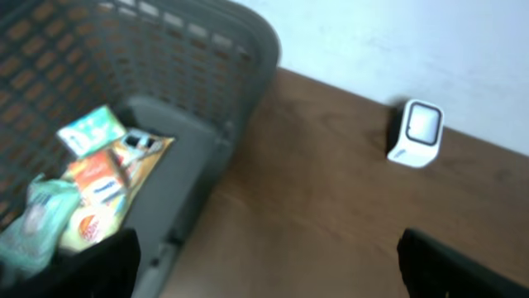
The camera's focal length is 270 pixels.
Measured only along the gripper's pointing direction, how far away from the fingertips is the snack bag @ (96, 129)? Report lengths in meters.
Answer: Roughly 0.31 m ahead of the tips.
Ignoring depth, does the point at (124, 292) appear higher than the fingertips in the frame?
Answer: No.
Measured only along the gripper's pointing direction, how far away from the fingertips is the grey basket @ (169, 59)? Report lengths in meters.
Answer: Roughly 0.36 m ahead of the tips.
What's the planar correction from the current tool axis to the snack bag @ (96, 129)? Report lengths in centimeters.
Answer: In gripper coordinates, pointing the fingers straight at the snack bag @ (96, 129) calls for a shift of 26 cm left and 8 cm down.
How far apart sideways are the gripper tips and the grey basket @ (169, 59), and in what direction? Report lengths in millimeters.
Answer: That's 147 mm left.
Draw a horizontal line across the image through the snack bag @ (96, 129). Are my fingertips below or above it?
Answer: The fingertips appear below the snack bag @ (96, 129) in the image.
